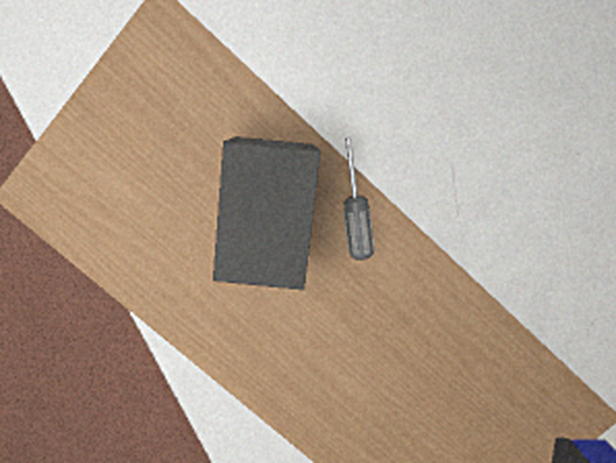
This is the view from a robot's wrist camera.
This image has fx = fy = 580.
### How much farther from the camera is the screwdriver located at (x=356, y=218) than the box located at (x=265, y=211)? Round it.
I'd say 0.08 meters.

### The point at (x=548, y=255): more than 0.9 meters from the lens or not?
no

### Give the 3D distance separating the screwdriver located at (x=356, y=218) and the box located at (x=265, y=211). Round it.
Around 0.10 meters, point to point.

